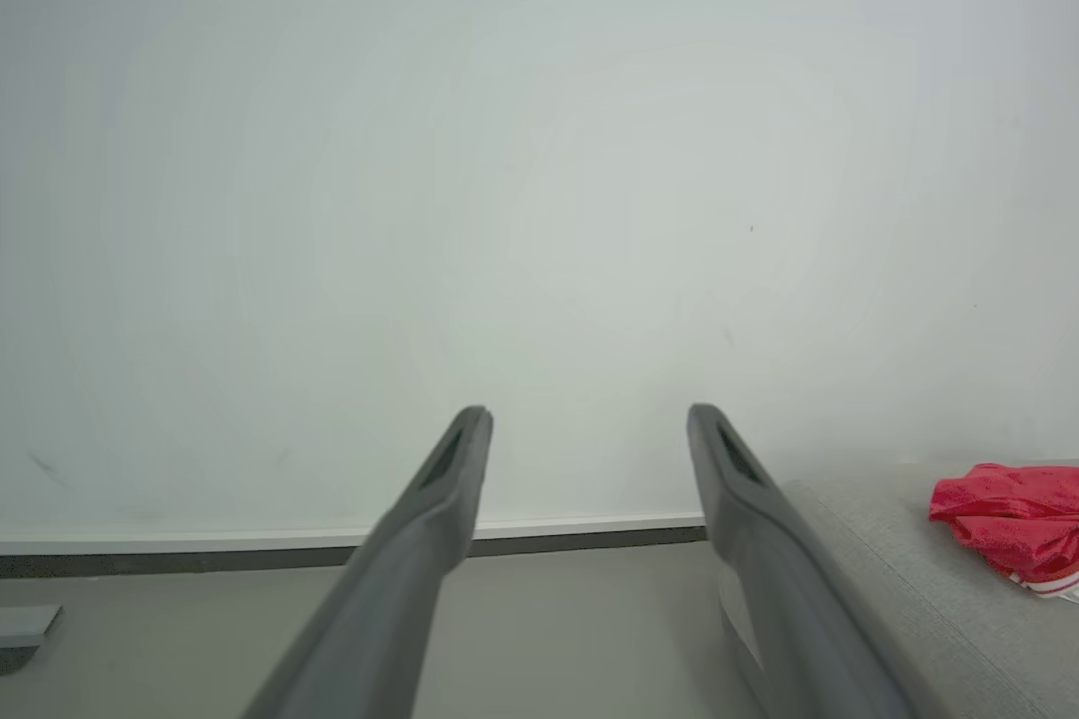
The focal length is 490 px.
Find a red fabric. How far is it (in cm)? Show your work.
Position in the image: (1032, 515)
Opposite edges: (1024, 580), (1028, 467)
Size in the image = √((1028 - 1024)² + (580 - 467)²) = 113 px
Real size ≈ 11.0 cm
Depth = focal length · real size / size in the image = 490 · 11.0 / 113 = 47.7 cm
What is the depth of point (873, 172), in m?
0.713
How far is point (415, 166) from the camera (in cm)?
54.1
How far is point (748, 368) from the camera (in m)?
0.816
